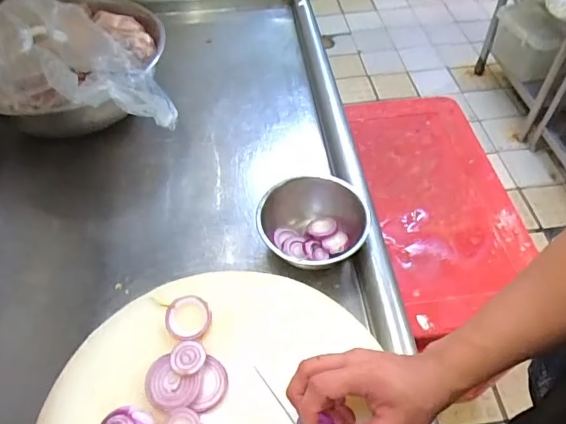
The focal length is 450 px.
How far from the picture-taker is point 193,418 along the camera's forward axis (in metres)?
0.443

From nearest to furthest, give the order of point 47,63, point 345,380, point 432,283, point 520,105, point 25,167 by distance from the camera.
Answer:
point 345,380
point 47,63
point 25,167
point 432,283
point 520,105

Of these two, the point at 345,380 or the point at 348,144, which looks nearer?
the point at 345,380

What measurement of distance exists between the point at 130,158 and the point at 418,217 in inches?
24.09

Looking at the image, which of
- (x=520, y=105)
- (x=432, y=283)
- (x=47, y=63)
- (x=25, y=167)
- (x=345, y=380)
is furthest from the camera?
(x=520, y=105)

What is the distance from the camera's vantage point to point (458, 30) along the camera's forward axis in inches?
93.90

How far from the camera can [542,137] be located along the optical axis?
1782 mm

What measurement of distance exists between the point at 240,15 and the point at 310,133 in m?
0.442

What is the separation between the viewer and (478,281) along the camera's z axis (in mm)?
890

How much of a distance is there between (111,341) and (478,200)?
0.845 m

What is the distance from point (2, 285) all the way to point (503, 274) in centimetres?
85.8

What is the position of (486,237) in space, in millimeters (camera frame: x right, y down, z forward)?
(432, 53, 965)

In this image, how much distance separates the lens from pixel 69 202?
0.727m

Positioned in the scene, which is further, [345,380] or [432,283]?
[432,283]

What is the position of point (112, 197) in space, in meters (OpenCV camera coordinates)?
(-0.280, -0.024, 0.747)

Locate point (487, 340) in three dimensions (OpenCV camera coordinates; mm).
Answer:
(176, 111, 391)

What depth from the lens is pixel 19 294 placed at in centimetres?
60.3

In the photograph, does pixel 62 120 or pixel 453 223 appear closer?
pixel 62 120

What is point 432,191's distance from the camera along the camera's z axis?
105.1cm

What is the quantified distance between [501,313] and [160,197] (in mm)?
540

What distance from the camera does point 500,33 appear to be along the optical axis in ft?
6.032

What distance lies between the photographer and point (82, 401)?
0.451 meters

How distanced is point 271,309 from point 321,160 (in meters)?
0.283
